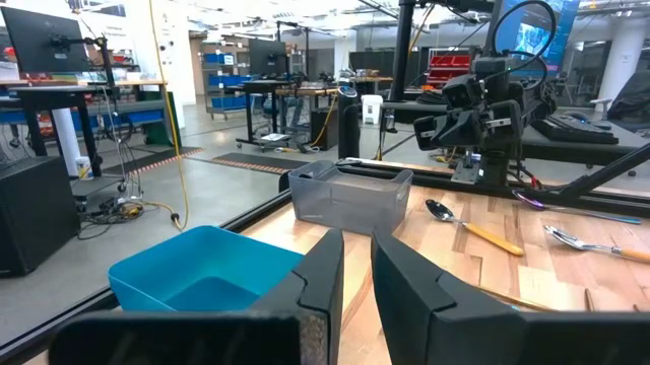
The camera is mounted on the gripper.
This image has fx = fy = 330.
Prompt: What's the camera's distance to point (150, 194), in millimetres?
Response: 3132 millimetres

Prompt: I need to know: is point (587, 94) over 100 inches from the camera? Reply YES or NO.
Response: YES

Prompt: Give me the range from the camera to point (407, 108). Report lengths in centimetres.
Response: 111.9 centimetres

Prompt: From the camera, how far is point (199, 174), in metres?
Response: 3.652 metres

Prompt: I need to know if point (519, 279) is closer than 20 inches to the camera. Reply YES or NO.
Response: YES

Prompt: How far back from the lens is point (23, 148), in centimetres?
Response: 279.9 centimetres

